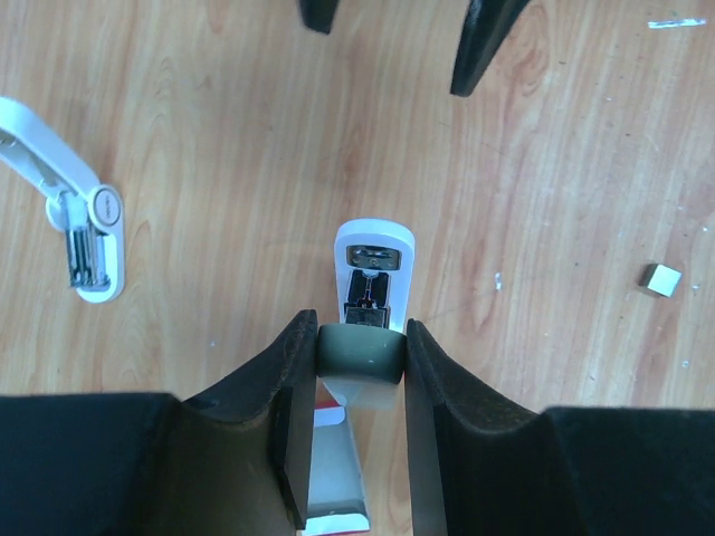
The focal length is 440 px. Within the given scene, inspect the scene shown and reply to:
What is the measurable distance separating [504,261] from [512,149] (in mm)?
59

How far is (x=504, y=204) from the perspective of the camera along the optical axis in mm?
230

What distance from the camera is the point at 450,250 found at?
0.234m

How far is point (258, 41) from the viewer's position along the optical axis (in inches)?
9.54

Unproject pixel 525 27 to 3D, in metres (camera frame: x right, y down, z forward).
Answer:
(0.084, -0.128, 0.226)

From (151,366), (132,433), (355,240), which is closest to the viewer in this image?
(132,433)

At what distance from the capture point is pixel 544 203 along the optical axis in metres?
0.228

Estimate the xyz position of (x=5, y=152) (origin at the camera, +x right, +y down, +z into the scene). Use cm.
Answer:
(-16.7, -5.6, 20.1)

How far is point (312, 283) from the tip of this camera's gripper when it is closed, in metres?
0.099

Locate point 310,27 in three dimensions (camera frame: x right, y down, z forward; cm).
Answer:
(-1.8, -7.9, 14.0)

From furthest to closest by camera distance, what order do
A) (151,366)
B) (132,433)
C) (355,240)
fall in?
(151,366) → (355,240) → (132,433)

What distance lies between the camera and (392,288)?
15.9 cm

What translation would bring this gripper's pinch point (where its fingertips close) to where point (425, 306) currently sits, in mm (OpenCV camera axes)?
(34, 0, 87)

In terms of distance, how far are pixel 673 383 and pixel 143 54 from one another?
0.343 meters

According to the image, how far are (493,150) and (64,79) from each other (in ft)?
0.829

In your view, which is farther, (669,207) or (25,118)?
(669,207)

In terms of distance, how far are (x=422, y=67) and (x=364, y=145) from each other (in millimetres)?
52

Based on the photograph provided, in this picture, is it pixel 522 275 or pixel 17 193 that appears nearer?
pixel 522 275

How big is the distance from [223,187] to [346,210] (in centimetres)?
7.2

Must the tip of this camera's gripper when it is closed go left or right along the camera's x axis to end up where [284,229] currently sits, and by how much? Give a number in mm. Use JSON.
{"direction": "left", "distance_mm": 44}

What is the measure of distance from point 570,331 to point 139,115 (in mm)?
270

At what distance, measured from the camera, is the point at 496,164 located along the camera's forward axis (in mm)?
230

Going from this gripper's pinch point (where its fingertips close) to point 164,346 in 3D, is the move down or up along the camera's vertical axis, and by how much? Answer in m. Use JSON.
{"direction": "down", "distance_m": 0.025}

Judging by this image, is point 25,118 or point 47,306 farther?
point 47,306

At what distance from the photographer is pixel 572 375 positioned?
229mm

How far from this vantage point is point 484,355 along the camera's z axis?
0.234 metres

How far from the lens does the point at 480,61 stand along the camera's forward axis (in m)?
0.121
